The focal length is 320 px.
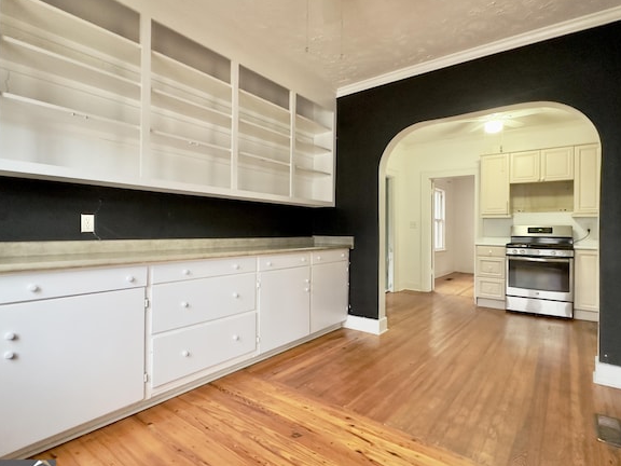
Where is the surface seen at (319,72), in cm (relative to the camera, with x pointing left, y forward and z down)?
(-10, 334, -169)

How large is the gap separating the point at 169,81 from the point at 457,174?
185 inches

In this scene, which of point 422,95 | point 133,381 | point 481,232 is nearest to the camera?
point 133,381

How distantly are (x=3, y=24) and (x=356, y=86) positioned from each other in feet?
9.46

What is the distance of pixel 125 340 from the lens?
1.88 meters

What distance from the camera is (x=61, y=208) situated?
83.2 inches

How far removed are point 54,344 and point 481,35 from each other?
11.8 ft

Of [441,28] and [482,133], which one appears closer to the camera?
[441,28]

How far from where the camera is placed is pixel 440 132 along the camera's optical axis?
5.11 metres

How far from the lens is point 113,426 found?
1.87m

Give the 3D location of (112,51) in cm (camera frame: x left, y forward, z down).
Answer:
(135, 223, -125)

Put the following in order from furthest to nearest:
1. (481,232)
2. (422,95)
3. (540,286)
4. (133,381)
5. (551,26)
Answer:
(481,232), (540,286), (422,95), (551,26), (133,381)

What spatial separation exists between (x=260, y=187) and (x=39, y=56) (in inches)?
73.4

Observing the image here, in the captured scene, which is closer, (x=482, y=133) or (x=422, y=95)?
(x=422, y=95)

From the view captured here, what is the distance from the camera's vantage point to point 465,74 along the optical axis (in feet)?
9.53

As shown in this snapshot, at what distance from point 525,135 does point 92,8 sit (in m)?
5.44

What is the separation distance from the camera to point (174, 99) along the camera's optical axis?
247 cm

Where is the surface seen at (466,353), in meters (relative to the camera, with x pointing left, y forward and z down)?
(-1.43, 2.90, 1.10)

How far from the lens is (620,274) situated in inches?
89.1

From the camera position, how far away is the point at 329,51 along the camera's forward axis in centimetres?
291

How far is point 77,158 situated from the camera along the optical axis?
7.14ft

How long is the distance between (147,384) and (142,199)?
1.31 m

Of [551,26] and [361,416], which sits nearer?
[361,416]
